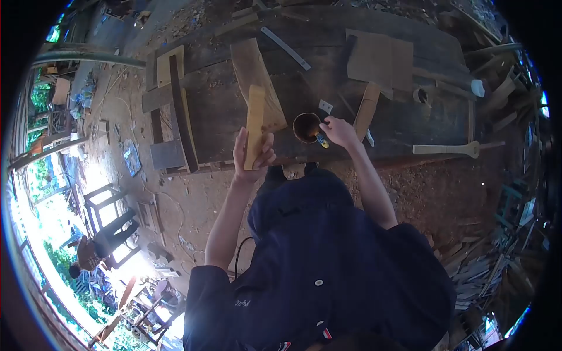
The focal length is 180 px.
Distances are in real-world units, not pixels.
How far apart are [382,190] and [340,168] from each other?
43.15 inches

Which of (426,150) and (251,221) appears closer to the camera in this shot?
(251,221)

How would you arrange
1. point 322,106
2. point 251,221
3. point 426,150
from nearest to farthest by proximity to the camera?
point 251,221, point 322,106, point 426,150

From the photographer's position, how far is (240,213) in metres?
0.47

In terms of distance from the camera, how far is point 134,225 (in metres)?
1.98

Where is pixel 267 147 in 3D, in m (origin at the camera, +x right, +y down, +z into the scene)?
(-0.034, -0.081, 0.425)

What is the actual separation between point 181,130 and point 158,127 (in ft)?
1.06

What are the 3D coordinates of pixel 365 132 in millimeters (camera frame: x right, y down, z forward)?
(379, -221, 735)

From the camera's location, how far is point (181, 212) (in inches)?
70.71

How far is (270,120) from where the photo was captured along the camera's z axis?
703mm

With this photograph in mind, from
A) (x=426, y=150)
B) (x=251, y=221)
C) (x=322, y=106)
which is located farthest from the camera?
(x=426, y=150)

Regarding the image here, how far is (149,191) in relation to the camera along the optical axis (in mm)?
1778

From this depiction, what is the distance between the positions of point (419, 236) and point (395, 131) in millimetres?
622

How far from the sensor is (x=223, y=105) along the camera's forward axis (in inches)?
29.69

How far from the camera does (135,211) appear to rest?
6.246 feet

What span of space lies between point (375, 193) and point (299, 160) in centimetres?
46.6

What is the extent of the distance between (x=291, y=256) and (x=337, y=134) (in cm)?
37.8

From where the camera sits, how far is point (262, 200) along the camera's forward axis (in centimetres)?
60.1

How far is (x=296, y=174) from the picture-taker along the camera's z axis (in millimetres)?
1504

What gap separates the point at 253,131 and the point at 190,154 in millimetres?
544

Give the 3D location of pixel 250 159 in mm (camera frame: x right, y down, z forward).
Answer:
(-76, -54, 431)
